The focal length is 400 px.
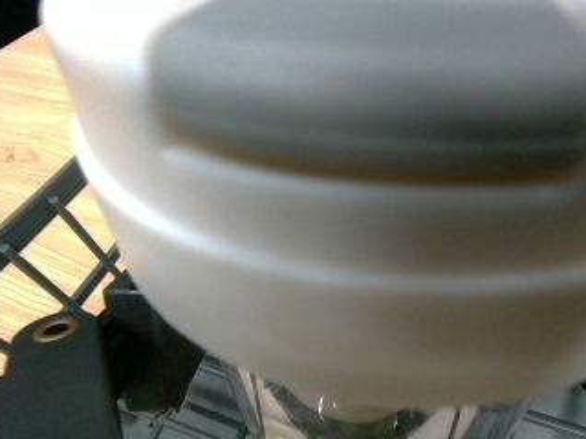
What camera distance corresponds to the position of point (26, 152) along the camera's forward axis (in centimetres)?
31.3

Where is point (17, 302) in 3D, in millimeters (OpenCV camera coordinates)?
(-145, 44, 225)

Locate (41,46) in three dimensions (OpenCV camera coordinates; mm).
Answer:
(-251, -174, 423)

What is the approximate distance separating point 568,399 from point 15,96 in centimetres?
45.0

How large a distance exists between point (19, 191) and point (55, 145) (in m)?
0.046

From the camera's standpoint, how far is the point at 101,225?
0.255m

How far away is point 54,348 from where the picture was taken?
65 millimetres

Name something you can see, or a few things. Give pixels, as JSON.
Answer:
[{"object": "lid", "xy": [383, 227]}]

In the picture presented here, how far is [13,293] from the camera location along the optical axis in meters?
0.229

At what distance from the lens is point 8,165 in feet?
0.999

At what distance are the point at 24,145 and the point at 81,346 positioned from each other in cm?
31.3

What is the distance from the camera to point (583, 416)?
0.500 feet

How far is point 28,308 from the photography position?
0.222m

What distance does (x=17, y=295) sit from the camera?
228 mm

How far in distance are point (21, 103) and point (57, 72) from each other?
0.162ft

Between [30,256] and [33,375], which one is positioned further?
[30,256]
